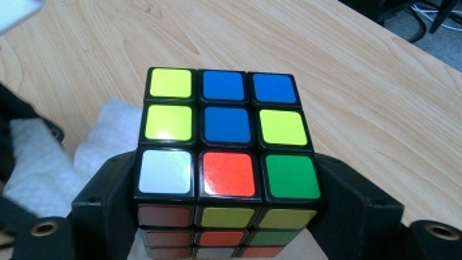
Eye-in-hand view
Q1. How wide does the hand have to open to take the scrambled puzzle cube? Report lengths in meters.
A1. 0.049 metres.

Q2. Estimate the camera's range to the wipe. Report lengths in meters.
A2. 0.132 metres.

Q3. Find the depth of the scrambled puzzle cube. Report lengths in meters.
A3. 0.078 metres.

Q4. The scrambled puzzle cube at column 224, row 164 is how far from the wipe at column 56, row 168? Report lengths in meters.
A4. 0.088 metres.

